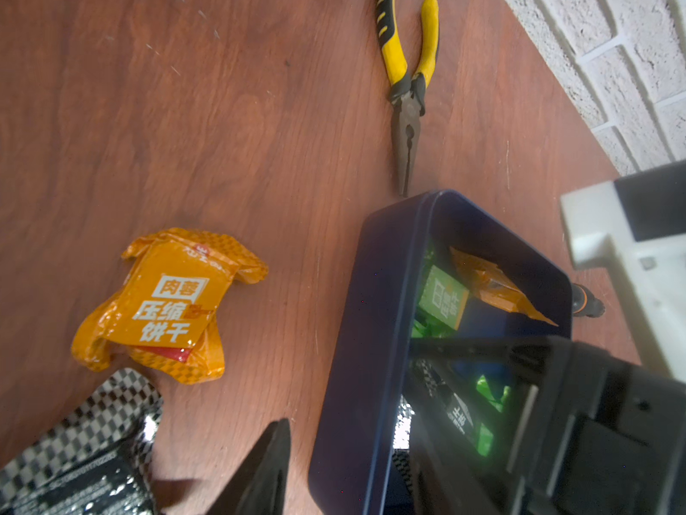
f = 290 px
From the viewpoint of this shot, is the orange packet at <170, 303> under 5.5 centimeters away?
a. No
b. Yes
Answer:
a. No
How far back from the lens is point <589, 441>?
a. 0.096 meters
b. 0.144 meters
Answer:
a. 0.096 meters
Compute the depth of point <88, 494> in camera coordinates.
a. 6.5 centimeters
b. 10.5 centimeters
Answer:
b. 10.5 centimeters
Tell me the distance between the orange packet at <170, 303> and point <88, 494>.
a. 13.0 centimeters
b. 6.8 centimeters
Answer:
b. 6.8 centimeters
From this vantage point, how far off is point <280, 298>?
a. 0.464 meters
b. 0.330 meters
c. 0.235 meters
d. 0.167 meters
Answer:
d. 0.167 meters
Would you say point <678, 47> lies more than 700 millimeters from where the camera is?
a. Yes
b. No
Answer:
b. No
